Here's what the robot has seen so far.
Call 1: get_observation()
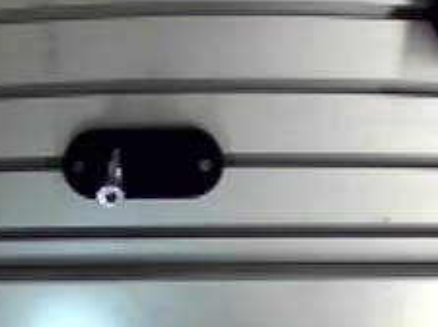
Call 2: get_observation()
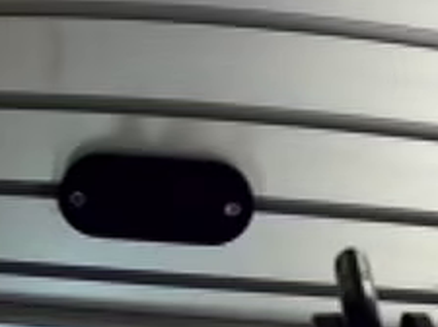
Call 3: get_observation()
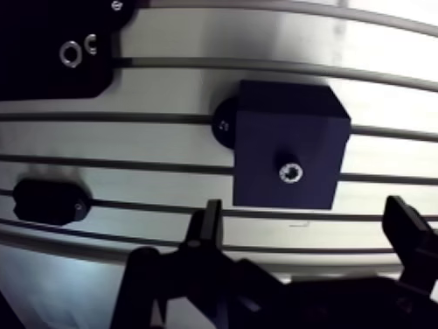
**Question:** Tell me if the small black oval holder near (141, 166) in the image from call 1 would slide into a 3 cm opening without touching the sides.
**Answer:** no

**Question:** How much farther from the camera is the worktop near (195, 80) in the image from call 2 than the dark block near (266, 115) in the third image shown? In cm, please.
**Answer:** 16.4 cm

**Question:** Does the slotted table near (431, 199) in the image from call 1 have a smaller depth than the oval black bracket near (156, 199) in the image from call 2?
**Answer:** no

